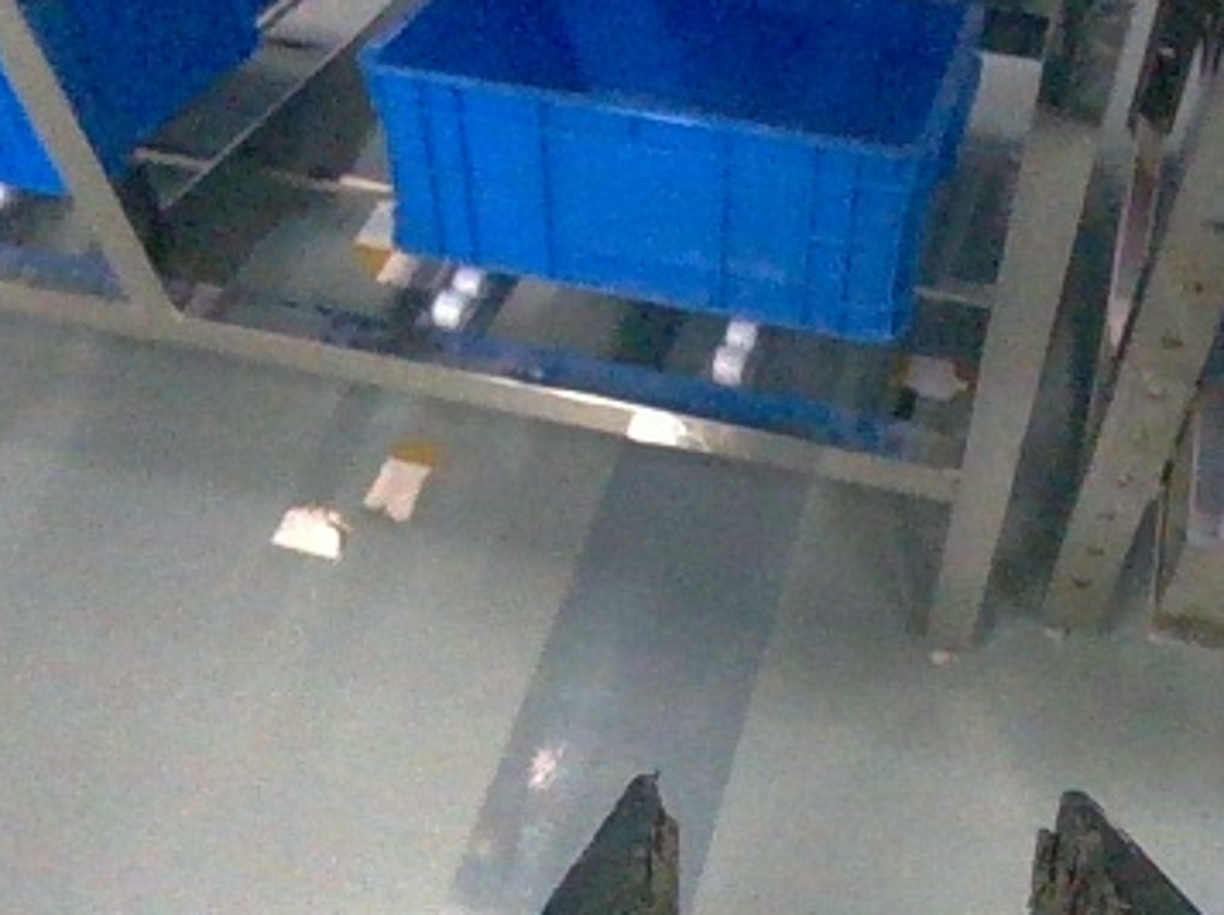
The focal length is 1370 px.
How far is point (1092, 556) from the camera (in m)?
1.055
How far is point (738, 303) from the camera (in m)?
1.041
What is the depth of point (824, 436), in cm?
98.2
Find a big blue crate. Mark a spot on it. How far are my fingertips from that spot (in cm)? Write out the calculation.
Where the fingertips would meet: at (848, 832), depth ≈ 10.1 cm
Big blue crate: at (694, 135), depth ≈ 94.7 cm
Forward = object depth − fingertip depth = 94.7 − 10.1 = 84.6 cm
Right of the fingertips ≈ -3.1 cm
Down from the fingertips ≈ -29.1 cm
Distance = √(forward² + right² + down²) = √(84.6² + (-3.1)² + (-29.1)²) = 89.5 cm
